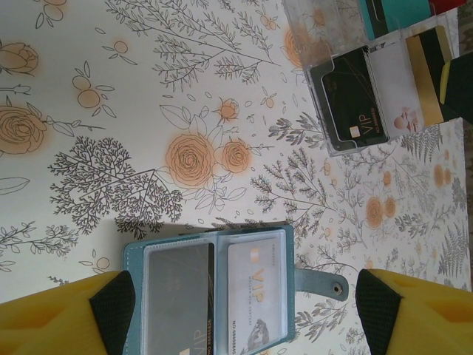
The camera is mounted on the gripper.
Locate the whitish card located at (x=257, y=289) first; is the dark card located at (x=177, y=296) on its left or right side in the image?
Left
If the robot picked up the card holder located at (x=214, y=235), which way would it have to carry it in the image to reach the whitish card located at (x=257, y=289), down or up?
Down
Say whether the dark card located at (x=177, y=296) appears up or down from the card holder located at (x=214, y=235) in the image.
Down
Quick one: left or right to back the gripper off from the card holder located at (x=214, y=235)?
Right
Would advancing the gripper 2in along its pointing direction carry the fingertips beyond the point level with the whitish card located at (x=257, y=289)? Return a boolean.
False
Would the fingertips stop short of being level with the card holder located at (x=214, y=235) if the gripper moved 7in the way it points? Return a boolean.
False
